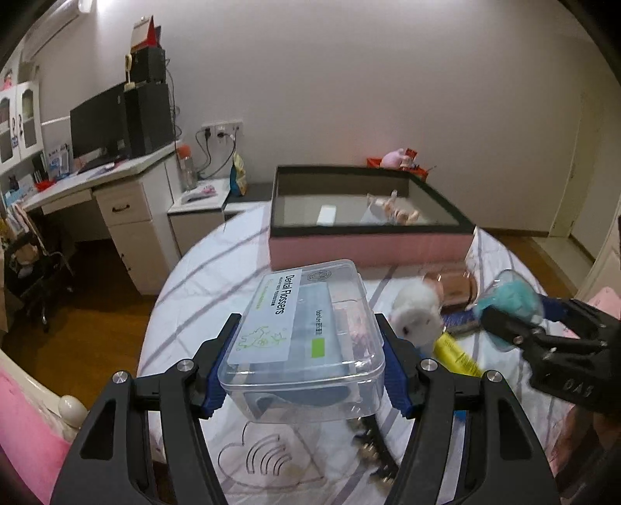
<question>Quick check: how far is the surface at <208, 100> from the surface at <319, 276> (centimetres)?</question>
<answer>Around 137.3 centimetres.</answer>
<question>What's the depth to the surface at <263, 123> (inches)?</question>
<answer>It's roughly 46.1 inches from the lens.</answer>
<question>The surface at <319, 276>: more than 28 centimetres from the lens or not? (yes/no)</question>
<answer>No</answer>
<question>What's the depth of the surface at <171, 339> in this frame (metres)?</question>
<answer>It's roughly 0.192 metres from the lens.</answer>
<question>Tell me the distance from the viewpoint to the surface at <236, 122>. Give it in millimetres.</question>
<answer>That's 1149 millimetres.</answer>
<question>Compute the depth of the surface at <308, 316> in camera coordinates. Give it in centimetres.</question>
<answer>10.4 centimetres.</answer>
